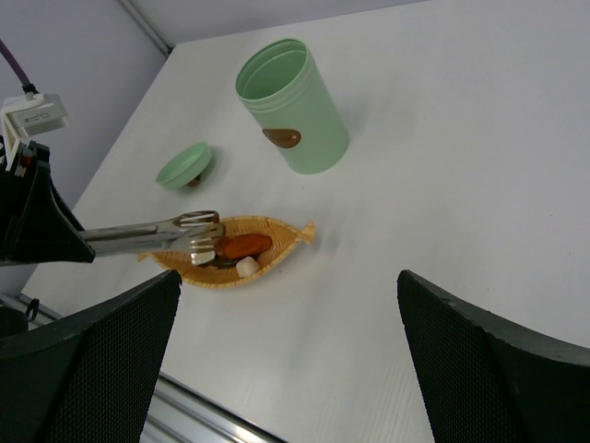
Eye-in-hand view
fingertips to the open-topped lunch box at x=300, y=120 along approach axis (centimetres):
31.3
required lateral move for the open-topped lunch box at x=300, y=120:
right
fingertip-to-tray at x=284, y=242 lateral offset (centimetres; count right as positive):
-0.9
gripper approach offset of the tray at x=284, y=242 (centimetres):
20.9
